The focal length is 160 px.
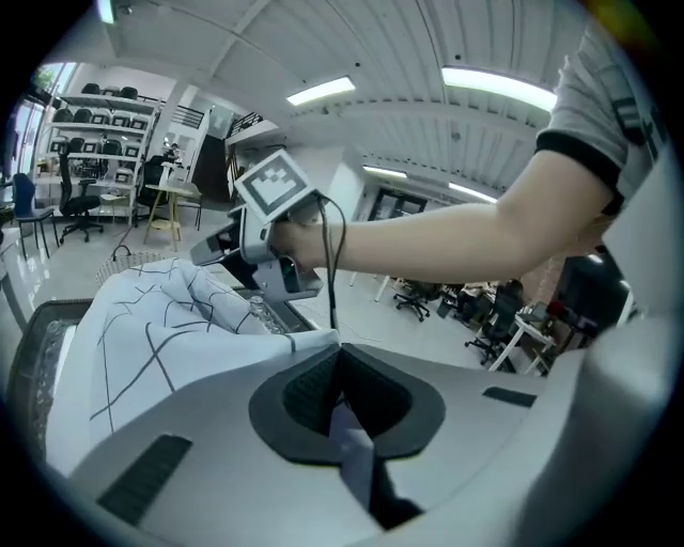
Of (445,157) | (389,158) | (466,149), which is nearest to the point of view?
(466,149)

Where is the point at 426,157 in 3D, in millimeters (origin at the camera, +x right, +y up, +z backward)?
(1946, 2470, -2933)

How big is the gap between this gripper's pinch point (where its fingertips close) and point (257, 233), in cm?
12.9

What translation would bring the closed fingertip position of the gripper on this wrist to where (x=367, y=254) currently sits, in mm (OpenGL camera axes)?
(21, 68, -60)

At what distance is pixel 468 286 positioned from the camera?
292.1cm

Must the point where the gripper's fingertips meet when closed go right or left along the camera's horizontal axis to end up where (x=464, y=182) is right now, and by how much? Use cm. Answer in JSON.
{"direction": "right", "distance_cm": 285.6}

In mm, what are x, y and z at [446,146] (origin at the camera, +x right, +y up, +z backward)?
(1968, 2245, -2243)

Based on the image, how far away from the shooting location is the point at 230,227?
0.516 ft

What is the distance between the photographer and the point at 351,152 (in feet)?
12.809

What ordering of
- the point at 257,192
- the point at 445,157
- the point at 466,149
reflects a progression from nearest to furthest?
the point at 257,192 < the point at 466,149 < the point at 445,157

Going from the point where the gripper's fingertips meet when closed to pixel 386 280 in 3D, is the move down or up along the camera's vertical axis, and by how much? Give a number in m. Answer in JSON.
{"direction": "down", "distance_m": 0.132}

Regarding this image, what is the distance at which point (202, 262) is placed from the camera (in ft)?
0.546

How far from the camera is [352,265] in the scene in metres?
0.181

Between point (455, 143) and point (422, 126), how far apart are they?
65.9cm

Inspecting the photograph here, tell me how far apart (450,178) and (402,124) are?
1.799 metres

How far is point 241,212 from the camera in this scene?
14.8 centimetres

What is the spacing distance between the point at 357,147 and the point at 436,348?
15.657 ft

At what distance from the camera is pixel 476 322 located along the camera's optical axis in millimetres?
3085

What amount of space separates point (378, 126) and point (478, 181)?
2.496m

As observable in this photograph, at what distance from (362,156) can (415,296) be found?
417.0cm

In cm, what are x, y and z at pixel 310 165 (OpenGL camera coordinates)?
(-87.1, 308.6, -431.9)

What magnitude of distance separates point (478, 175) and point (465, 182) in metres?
0.373

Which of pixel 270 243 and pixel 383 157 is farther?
pixel 383 157

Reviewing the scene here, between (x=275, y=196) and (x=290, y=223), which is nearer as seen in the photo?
(x=275, y=196)

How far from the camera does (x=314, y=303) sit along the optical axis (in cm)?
173.8

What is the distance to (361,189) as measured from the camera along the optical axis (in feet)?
16.530

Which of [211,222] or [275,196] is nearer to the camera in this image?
[275,196]
